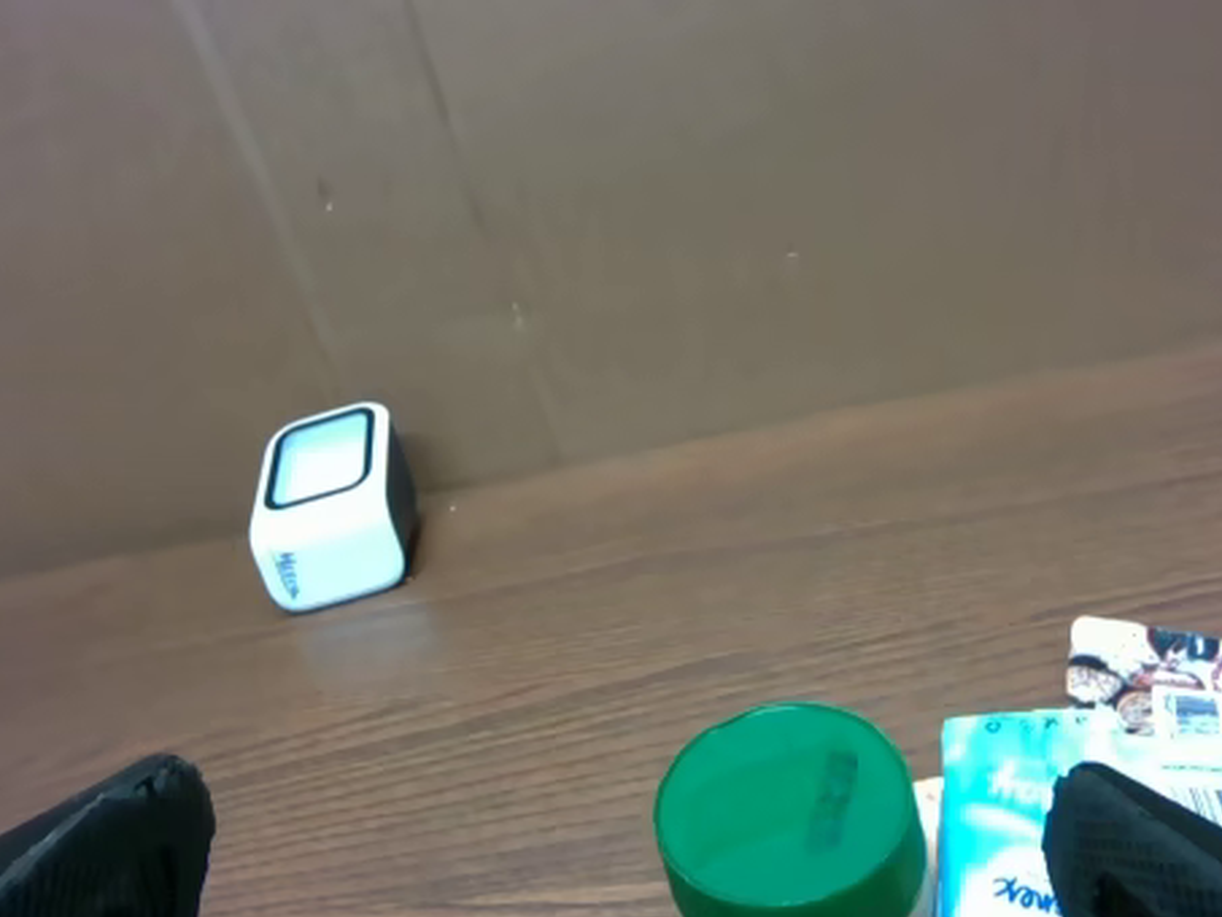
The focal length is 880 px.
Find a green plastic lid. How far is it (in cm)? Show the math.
Position in the image: (789, 834)
Edges: (656, 836), (923, 836)
Size in the image = 923 - 656 = 267 px
Actual size ~ 6.4 cm
Distance = focal length * actual size / size in the image = 880 * 6.4 / 267 = 21.1 cm
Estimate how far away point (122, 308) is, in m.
0.650
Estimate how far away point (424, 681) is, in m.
0.455
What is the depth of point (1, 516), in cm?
76.0
